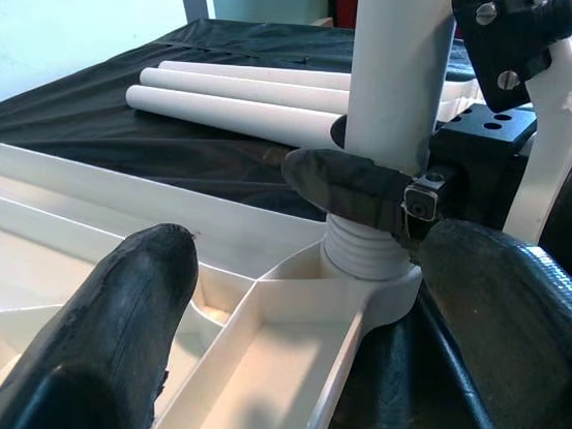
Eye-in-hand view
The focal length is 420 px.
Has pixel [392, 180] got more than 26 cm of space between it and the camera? Nope.
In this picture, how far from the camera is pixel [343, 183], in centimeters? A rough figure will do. Maybe 17 cm.
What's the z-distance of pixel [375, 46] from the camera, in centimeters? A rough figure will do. The camera is 15 cm from pixel [375, 46].
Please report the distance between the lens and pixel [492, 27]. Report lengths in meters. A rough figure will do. Close to 0.12 m.
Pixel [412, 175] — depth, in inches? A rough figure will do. Approximately 7 in.
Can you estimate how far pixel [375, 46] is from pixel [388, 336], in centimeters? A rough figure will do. About 14 cm apart.
